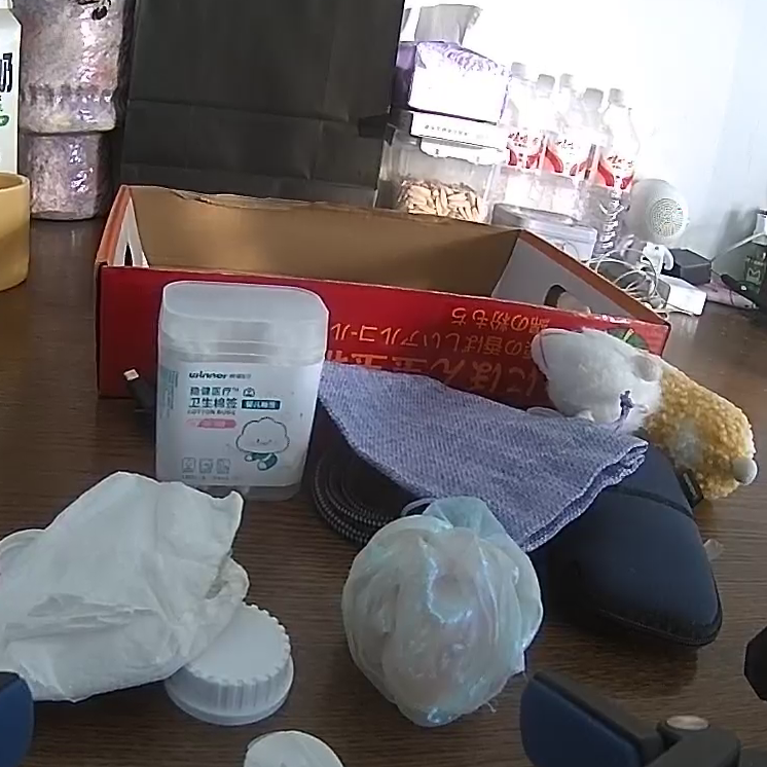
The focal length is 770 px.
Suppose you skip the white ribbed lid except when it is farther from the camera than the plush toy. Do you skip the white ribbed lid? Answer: yes
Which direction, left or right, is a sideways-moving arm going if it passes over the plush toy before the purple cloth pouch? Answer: left
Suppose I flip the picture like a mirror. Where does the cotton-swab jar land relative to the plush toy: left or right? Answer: right
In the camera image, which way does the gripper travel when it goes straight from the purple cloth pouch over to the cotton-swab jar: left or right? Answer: left
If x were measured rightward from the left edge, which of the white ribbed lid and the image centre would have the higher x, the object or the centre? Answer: the centre
